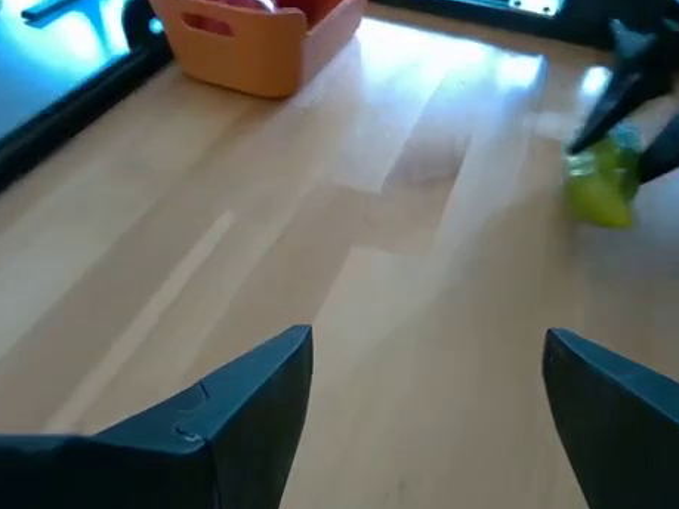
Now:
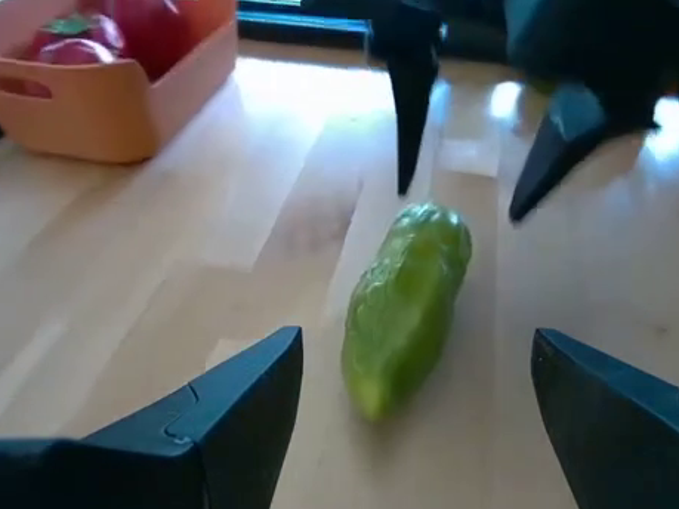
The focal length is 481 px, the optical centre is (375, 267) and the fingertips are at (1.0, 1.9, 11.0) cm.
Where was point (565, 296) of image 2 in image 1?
[630, 256]
